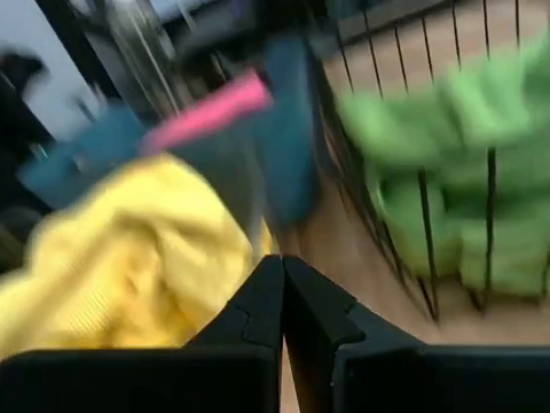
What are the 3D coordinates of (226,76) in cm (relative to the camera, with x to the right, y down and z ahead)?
(-9.3, -24.5, 69.3)

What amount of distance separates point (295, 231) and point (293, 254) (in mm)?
27

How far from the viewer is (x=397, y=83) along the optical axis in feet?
1.55

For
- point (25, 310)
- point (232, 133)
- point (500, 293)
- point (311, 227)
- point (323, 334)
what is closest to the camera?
point (323, 334)

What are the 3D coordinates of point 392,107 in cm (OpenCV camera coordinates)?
(8.5, -7.2, 27.8)

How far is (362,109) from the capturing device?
0.900 feet

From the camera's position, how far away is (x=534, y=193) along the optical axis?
0.607 ft

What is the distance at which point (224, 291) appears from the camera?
0.20 meters

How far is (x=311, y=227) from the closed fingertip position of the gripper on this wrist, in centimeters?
21.0

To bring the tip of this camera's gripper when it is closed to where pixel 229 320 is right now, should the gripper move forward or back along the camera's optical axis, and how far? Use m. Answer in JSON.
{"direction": "back", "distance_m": 0.043}

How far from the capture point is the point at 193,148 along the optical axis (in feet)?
0.90

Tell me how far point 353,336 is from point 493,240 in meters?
0.15

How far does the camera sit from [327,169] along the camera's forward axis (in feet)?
1.25

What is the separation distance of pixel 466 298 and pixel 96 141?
1.361 ft

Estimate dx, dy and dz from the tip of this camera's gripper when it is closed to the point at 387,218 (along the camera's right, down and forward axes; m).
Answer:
(0.064, -0.012, 0.114)

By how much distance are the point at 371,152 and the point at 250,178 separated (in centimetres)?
8.8

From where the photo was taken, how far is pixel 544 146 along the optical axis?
0.19 meters

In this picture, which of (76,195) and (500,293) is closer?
(500,293)

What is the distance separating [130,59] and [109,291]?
0.48 metres

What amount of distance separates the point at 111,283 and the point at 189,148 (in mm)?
120

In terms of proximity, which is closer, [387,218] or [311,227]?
[387,218]

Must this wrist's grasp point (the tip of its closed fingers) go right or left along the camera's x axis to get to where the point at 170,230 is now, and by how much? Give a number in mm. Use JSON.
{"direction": "left", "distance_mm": 62}

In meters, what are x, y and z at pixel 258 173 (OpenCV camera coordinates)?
(-0.013, -0.024, 0.277)

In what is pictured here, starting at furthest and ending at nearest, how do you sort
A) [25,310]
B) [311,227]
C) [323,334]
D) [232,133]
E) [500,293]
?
1. [311,227]
2. [232,133]
3. [500,293]
4. [25,310]
5. [323,334]

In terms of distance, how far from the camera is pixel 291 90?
0.878 ft

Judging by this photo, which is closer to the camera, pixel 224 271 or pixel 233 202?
pixel 224 271

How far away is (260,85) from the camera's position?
0.40 meters
